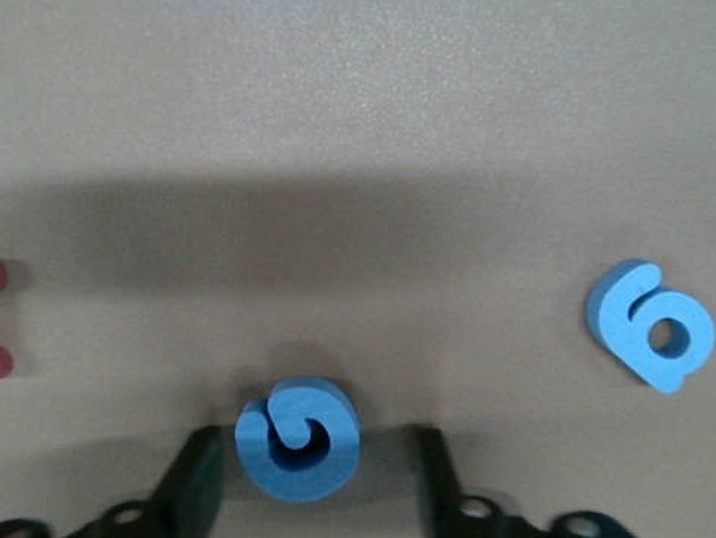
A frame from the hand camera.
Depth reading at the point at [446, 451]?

approximately 14.5 cm

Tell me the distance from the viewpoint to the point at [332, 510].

approximately 16.2 cm

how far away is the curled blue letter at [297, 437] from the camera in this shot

approximately 15.0 cm

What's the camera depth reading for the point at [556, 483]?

approximately 16.2 cm

